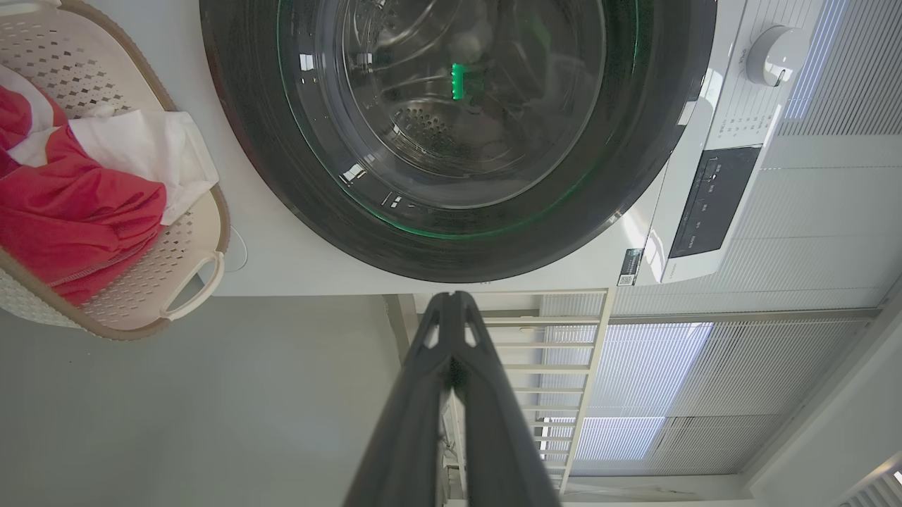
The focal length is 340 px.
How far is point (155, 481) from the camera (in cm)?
45.2
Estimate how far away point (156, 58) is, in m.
0.35
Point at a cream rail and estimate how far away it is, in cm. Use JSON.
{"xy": [564, 365], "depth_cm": 180.7}
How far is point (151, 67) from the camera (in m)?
0.35
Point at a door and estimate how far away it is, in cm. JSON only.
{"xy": [451, 246], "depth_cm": 41.9}
